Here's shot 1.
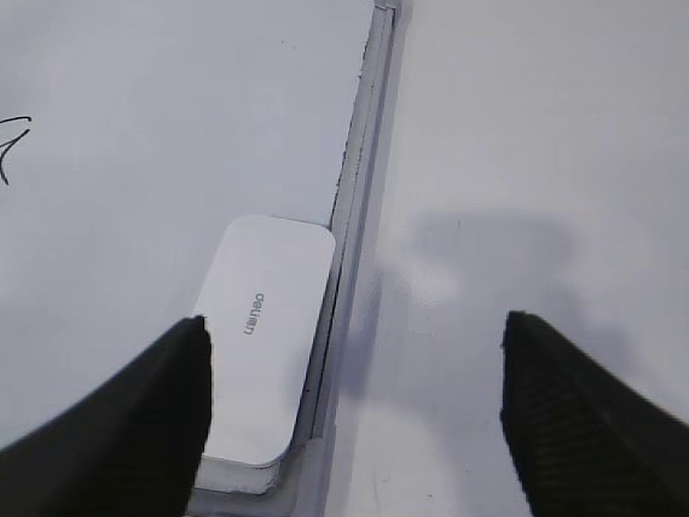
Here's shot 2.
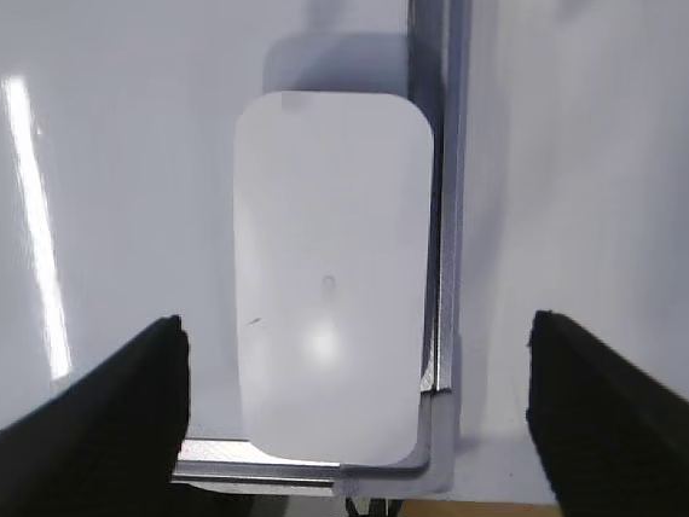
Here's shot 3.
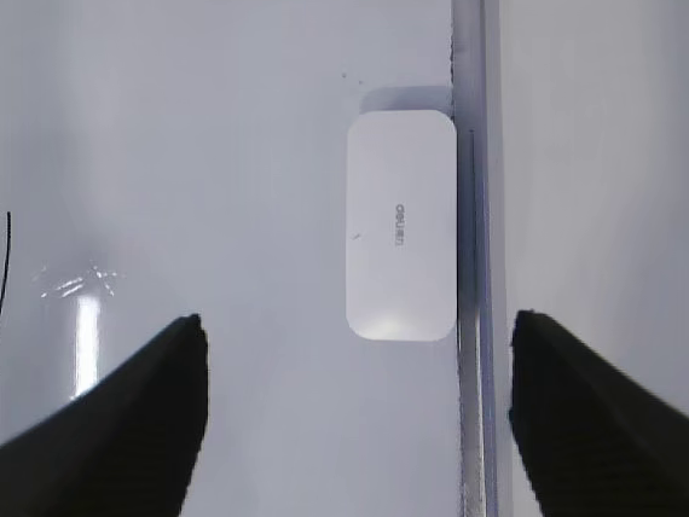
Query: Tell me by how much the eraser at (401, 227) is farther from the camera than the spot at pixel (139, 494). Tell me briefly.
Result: by 26.9 centimetres
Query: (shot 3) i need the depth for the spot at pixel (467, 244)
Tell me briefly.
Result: It's about 35.6 centimetres away.
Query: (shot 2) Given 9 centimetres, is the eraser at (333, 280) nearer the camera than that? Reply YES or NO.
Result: NO
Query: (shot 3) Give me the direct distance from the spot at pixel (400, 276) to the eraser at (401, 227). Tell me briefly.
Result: The distance is about 2.9 centimetres.
